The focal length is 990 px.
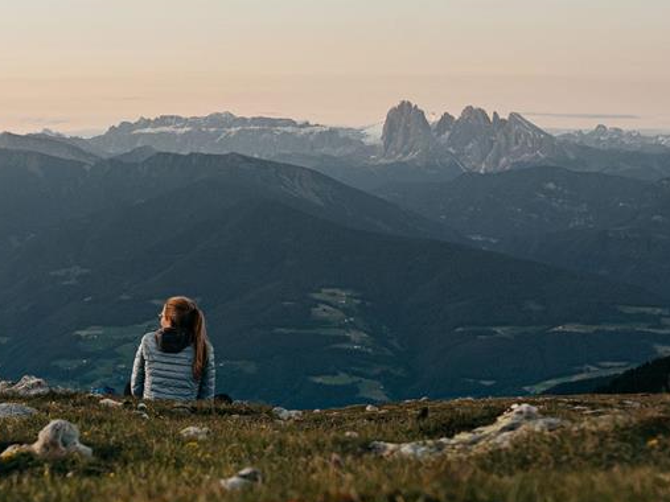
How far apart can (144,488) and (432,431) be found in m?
8.19

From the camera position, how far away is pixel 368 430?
1783 centimetres

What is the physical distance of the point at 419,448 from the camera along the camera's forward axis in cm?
1401

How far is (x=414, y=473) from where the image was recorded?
10076mm

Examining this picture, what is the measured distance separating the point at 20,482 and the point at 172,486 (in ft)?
7.36

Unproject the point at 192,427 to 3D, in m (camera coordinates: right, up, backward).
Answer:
(-2.65, -3.29, -18.17)

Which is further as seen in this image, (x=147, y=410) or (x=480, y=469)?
(x=147, y=410)

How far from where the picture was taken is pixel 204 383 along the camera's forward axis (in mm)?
24526

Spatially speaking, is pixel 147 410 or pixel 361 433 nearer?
pixel 361 433

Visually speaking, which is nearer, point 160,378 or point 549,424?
point 549,424

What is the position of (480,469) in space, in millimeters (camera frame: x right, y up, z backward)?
(1482, -2287, -10673)

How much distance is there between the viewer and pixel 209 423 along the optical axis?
790 inches

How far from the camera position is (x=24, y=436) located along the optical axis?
15.4 meters

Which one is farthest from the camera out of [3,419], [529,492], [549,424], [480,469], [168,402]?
[168,402]

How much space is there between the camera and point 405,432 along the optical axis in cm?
1715

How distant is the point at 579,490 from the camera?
28.0ft

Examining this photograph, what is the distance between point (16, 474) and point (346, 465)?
4.00 meters

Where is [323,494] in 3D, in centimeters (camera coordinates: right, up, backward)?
(-11, -198, -808)

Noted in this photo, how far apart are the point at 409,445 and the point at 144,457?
3785 mm

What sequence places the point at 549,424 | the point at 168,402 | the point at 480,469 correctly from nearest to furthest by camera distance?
the point at 480,469 → the point at 549,424 → the point at 168,402

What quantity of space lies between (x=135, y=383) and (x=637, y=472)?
17.7 meters

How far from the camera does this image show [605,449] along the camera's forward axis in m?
11.7

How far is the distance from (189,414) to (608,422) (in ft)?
39.1
